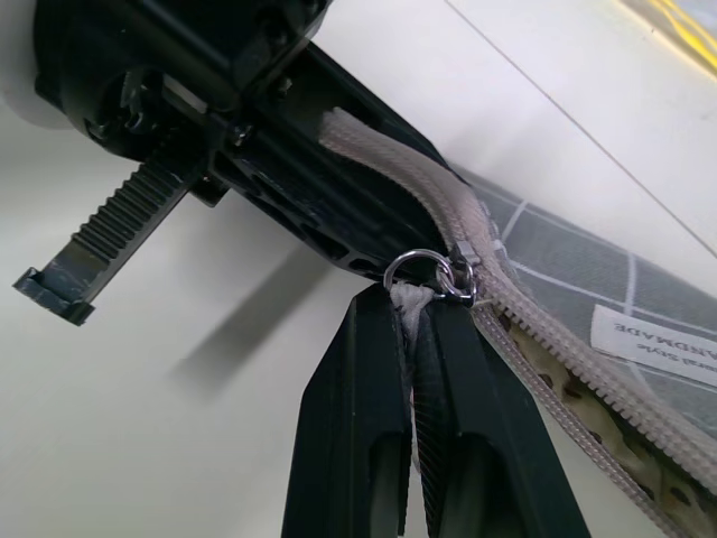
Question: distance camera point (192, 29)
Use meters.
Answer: 0.068

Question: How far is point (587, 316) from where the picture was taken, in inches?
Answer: 4.4

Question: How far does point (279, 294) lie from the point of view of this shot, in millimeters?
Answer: 154

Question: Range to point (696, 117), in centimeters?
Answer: 28.0

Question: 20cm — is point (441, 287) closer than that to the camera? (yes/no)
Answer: yes

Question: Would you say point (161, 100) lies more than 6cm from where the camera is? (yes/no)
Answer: yes

